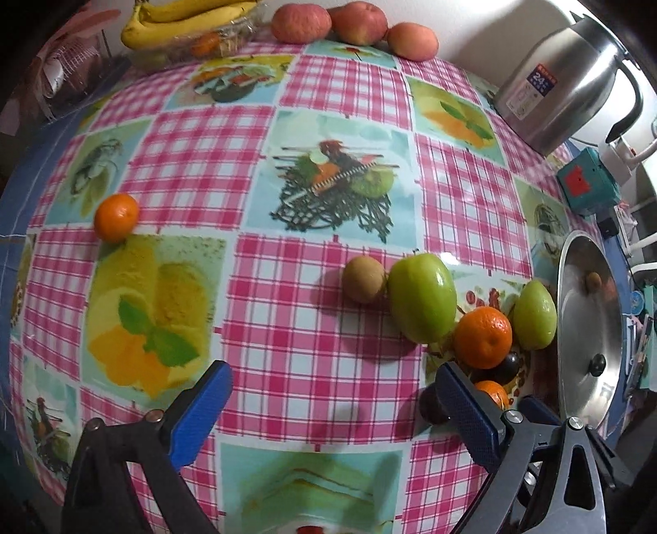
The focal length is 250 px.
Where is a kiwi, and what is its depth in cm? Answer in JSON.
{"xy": [364, 278], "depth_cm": 13.2}
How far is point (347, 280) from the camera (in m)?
0.135
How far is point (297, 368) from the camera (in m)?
0.138
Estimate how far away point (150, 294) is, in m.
0.131
